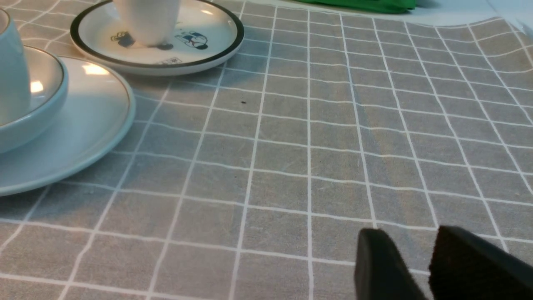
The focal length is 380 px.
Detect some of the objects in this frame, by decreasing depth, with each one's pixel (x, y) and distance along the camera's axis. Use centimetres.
white plate with black rim: [206, 34]; 47.1 cm
white cup: [150, 23]; 40.7 cm
light blue bowl: [48, 76]; 30.5 cm
white cup: [15, 94]; 27.8 cm

